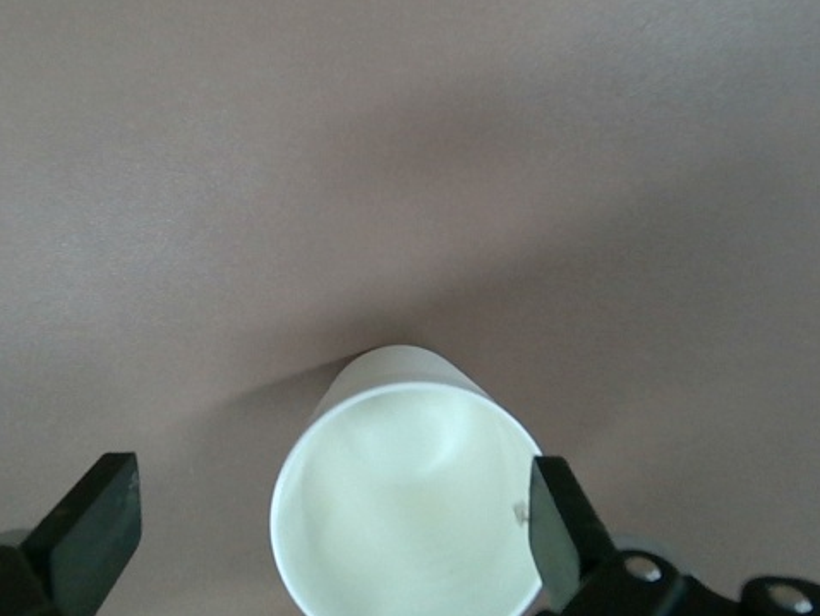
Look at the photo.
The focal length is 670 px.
(1) Distance of the cup located at (398, 500) from the lens? No need to be exact.
Solution: roughly 248 mm
(2) Which way should the end effector shift to line up with the cup located at (398, 500), left or right?
Solution: right
